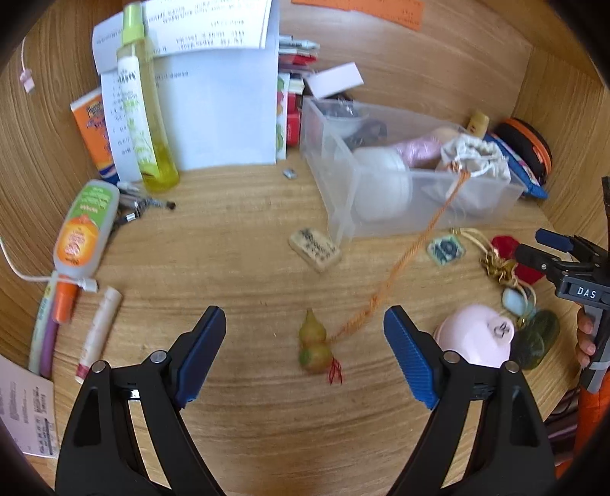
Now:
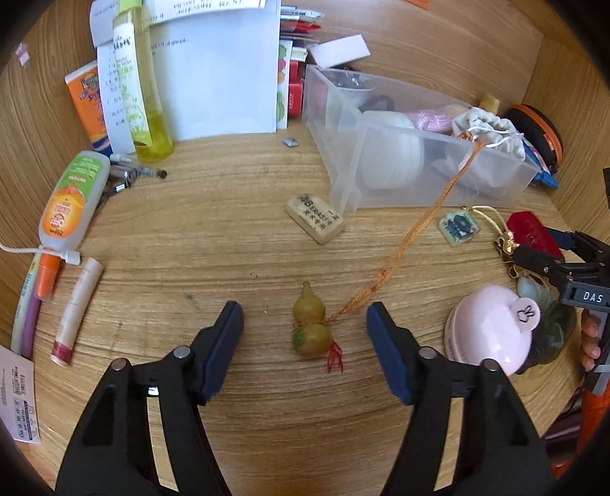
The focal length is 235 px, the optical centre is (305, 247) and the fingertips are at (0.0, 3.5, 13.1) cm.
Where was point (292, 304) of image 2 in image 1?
[298, 328]
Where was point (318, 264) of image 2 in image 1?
[319, 291]
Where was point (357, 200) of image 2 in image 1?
[352, 232]
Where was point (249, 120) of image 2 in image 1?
[250, 150]
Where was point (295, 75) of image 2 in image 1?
[293, 107]
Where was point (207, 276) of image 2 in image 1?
[221, 304]
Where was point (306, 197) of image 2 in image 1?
[306, 231]
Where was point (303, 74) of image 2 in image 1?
[300, 104]
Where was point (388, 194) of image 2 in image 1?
[380, 223]
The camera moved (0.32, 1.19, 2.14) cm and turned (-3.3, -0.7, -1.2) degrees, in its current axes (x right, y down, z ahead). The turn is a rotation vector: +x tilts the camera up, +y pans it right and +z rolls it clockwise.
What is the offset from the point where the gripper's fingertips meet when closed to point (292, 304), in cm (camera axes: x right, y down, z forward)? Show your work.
In image 1: (298, 328)
Lens distortion: small
Corrected for the turn = (298, 328) rotated by (3.3, 0.7, 1.2) degrees = (299, 313)
Parallax in y = 313 - 304 = 9 px, too small to triangulate
Depth by eye: about 13.1 cm
Right of the camera = (x - centre x) * depth / focal length = (292 - 305) * 13.1 / 235 = -0.7 cm
Down from the camera = (y - centre y) * depth / focal length = (304 - 247) * 13.1 / 235 = 3.2 cm
From the fingertips = (right, down, depth) - fingertips = (-0.7, 3.2, 13.1) - (0.0, 3.5, 13.1) = (-0.7, -0.3, 0.0) cm
Would closing now pinch that exact spot? yes
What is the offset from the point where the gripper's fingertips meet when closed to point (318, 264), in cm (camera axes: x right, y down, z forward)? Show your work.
In image 1: (319, 291)
Lens distortion: too large to triangulate
Depth by eye: about 14.8 cm
Right of the camera = (x - centre x) * depth / focal length = (318 - 305) * 14.8 / 235 = 0.8 cm
Down from the camera = (y - centre y) * depth / focal length = (264 - 247) * 14.8 / 235 = 1.1 cm
From the fingertips = (right, down, depth) - fingertips = (0.8, 1.1, 14.8) - (0.0, 3.5, 13.1) = (0.8, -2.4, 1.7) cm
Would closing now pinch that exact spot? no
